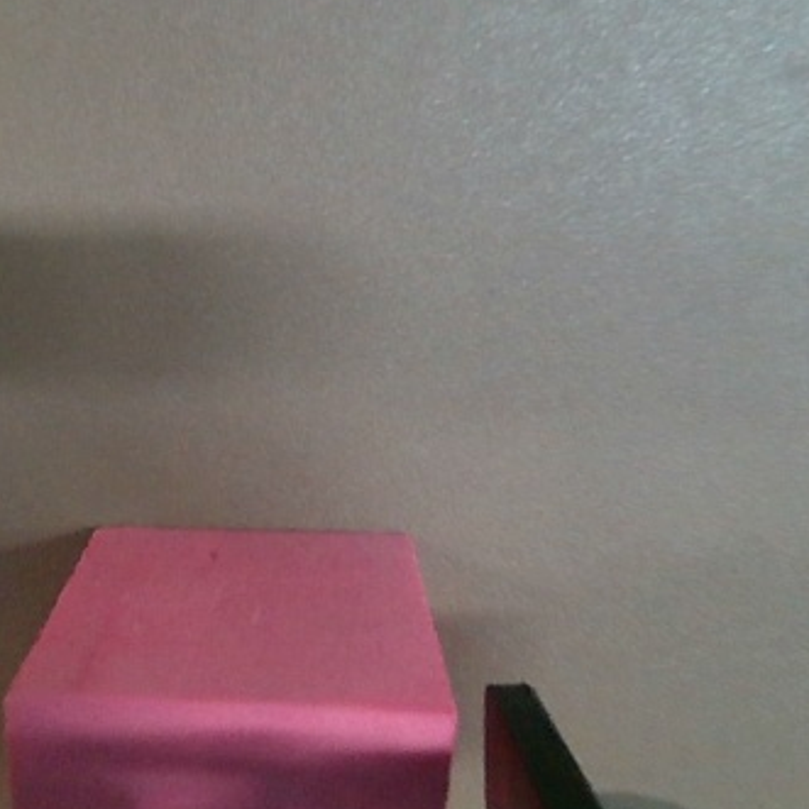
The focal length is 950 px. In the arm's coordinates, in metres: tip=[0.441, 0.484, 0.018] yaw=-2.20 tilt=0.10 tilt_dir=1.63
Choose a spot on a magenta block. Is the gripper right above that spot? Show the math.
Magenta block: at (223, 732)
Going straight down, the gripper lands at: (210, 700)
Gap right in the picture ≈ 0.008 m
Gap up in the picture ≈ 0.018 m (as if seen from straight overhead; perspective puts the point's pixel below the landing spot)
Picture right, in the arm's axes = (cos(yaw), sin(yaw)) = (cos(-2.20), sin(-2.20)) = (-0.589, -0.808)
Picture up, in the arm's axes = (-sin(yaw), cos(yaw)) = (0.808, -0.589)
Move = gap right × picture right + gap up × picture up = 0.008 × (-0.589, -0.808) + 0.018 × (0.808, -0.589) = (0.010, -0.017) m
New position = tip + move = (0.441, 0.484) + (0.010, -0.017) = (0.451, 0.467) m
Distance to move = √(0.010² + (-0.017)²) = 0.01972 m
Lined up (within 0.02 m)? 0.01972 < 0.02, so yes
